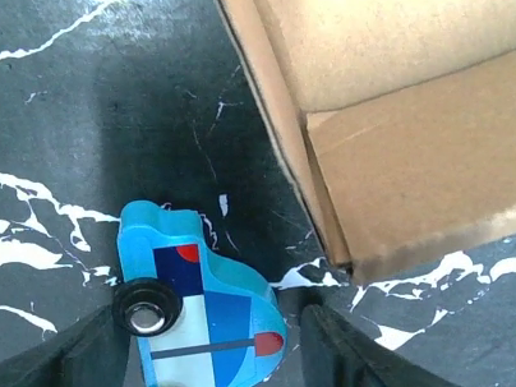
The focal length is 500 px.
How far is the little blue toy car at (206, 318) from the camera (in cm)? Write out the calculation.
Physical size ≈ 3.8 cm
Opposite edges: (135, 337), (275, 301)
Size in the image = √((275 - 135)² + (337 - 301)²) = 145 px
Distance from the camera = focal length × physical size / size in the image = 500 × 3.8 / 145 = 13.1 cm
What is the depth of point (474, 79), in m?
0.104
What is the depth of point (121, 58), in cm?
11.6
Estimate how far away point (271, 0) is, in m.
0.108
